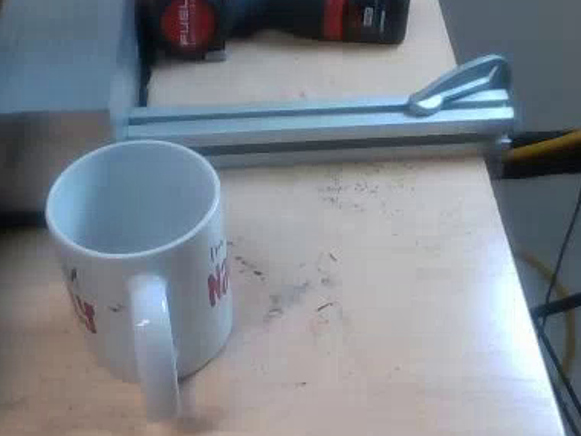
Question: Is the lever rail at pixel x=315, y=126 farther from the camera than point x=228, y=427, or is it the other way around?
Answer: the lever rail at pixel x=315, y=126

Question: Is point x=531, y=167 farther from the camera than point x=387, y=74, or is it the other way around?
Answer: point x=531, y=167

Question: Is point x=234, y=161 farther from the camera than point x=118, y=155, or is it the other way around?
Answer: point x=234, y=161

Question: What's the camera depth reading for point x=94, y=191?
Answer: 45.6 centimeters

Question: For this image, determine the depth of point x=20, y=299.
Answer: 51.7 centimeters

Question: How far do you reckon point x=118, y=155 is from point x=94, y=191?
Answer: 2.2 centimeters

